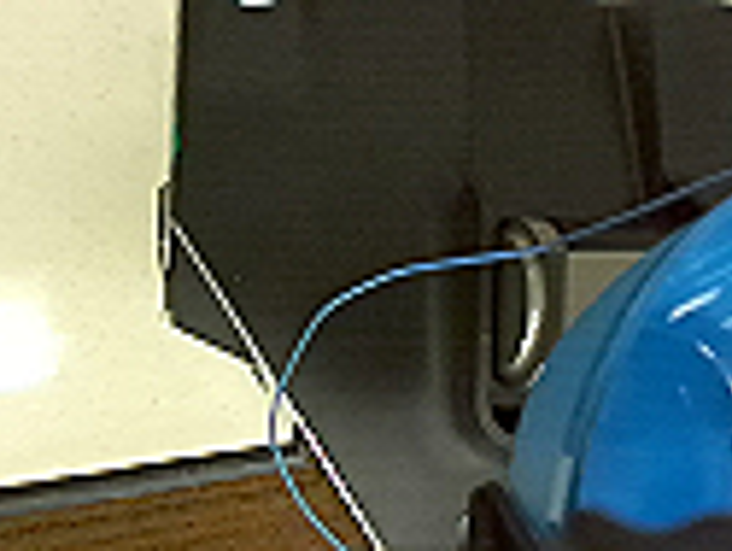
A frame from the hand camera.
### Tell me the distance from the camera to the spot at (x=647, y=61). (in millimetres) Leave out the unit.
484

### Compute the depth of the spot at (x=366, y=366) in camera coordinates. (in millimetres) Leave out the unit.
380

### Quick one: depth of the spot at (x=295, y=284), in millimetres? Leave out the unit.
383

### Camera-to-spot at (x=717, y=38) range, in millimetres? Leave out the unit.
495

### Find the distance between the spot at (x=635, y=389) and the camera. (in millimetres) Leave out the unit.
173

### Compute the norm of the vector from the spot at (x=366, y=366) to the spot at (x=647, y=61). (in millimetres) Leave out the unit.
394

